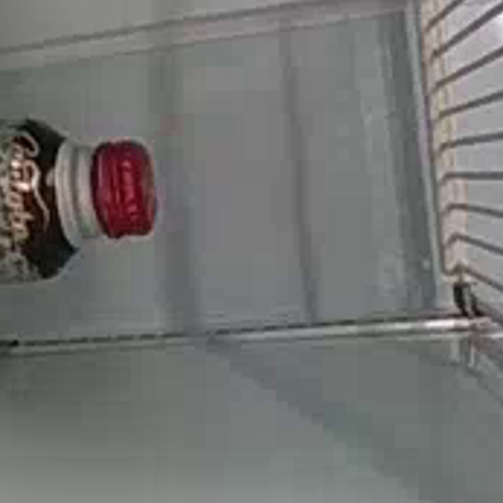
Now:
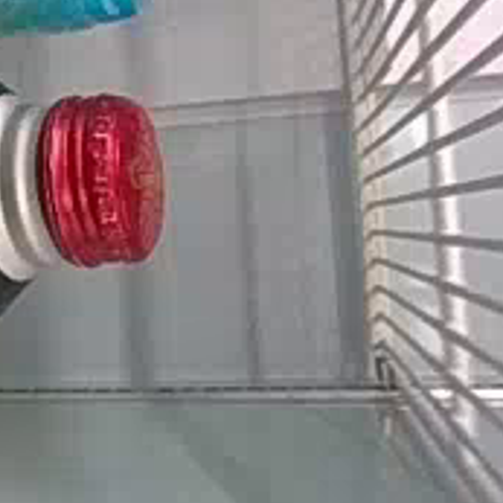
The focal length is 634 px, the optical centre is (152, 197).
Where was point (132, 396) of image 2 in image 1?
[183, 340]
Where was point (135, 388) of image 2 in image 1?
[185, 331]
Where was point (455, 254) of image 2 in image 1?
out of view
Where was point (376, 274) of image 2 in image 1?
[450, 191]
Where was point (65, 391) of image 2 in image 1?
[105, 338]
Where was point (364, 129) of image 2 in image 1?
[434, 28]
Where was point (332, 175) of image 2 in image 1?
[394, 81]
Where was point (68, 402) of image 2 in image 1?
[111, 350]
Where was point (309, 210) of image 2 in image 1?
[367, 125]
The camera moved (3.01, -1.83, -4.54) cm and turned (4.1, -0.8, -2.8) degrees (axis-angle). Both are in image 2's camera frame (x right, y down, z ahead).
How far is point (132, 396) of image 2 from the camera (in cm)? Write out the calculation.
In image 1: (183, 340)
Lens distortion: small
Without the rotation = (183, 340) rotated by (-4.1, 0.8, 2.8) degrees = (184, 390)
Parallax in x = 184 - 132 = 52 px
Pixels from centre = 184 - 152 = 32 px
Depth = (focal length * move right - pixels from centre * move ahead) / parallax = (634 * 3.01 - 32 * (-4.54)) / 52 = (1908.34 - (-145.28)) / 52 = 2053.62 / 52 = 39.5 cm
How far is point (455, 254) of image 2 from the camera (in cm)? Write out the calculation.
In image 1: out of view, so can't triangulate
Depth ≈ 23.0 cm
